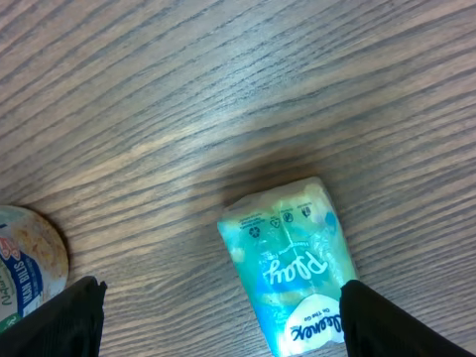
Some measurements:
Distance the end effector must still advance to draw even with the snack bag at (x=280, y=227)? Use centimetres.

about 4.5 cm

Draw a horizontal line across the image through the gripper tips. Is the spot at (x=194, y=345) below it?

yes

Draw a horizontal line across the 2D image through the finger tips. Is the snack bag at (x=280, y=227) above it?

yes

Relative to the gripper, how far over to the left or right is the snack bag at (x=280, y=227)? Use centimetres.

2.1 cm right

